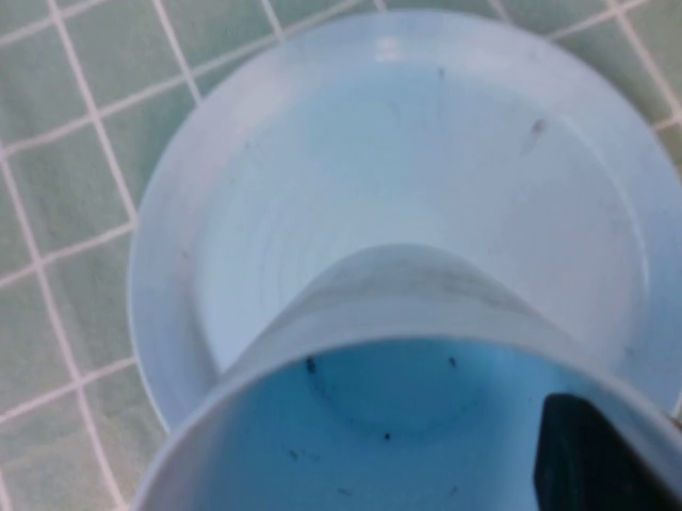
Prompt: Depth reading at pixel column 629, row 138 in mm?
Response: 229 millimetres.

Prompt: From this vantage point, how far off is pixel column 252, row 99 in mm?
Response: 242 millimetres.

Prompt: Depth reading at the plate @ column 320, row 128 in mm?
Response: 243 millimetres.

Prompt: In three-dimensional space, how far apart are the plate @ column 320, row 128 and pixel column 194, row 258 in mm?
Response: 68 millimetres.

Prompt: Can you tell how far pixel column 542, row 295 is from the camera in mm?
Response: 228 millimetres.

Prompt: If I'm looking through this camera, how far away is pixel column 100, row 437 in mm?
Response: 246 millimetres.

Prompt: What depth does the camera see pixel column 194, row 258 at in mm?
Response: 242 millimetres.

